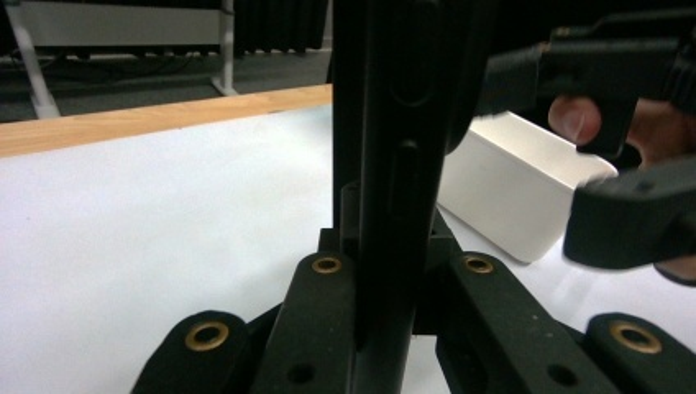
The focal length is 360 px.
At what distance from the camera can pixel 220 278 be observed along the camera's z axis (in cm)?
25.9

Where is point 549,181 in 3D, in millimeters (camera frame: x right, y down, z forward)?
(166, -14, 293)

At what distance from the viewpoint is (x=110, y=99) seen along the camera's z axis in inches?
62.40

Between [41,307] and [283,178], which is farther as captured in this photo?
[283,178]

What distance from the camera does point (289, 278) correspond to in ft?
0.89

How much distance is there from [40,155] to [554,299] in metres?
0.48

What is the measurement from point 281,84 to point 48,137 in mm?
1874

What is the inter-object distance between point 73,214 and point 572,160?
0.45 metres

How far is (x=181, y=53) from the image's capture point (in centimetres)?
206.7

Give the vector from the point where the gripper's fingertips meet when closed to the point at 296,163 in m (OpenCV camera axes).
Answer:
(-0.067, -0.045, 0.281)

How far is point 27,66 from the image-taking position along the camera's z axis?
50.40 inches

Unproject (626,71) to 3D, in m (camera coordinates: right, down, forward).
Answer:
(0.105, -0.048, 0.133)

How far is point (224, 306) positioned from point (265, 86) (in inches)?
78.87

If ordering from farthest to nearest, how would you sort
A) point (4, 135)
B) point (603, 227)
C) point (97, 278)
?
point (4, 135) → point (97, 278) → point (603, 227)

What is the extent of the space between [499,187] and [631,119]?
18.9 centimetres

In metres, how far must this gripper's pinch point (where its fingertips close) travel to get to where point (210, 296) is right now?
0.18

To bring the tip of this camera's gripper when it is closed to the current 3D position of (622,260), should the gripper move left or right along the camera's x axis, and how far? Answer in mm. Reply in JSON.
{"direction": "right", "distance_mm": 52}

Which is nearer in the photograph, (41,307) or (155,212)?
(41,307)

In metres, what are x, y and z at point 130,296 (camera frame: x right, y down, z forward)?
(-0.143, 0.065, 0.233)

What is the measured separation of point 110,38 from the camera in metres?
1.42

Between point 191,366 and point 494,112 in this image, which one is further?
point 494,112

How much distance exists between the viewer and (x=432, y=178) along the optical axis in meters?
0.06

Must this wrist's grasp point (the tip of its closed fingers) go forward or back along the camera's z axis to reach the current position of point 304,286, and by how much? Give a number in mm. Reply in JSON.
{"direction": "back", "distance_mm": 46}

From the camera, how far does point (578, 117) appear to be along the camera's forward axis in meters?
0.14

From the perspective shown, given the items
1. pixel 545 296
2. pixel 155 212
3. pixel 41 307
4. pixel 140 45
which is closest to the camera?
pixel 41 307

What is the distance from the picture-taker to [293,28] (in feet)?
7.83

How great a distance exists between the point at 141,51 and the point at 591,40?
227.7cm
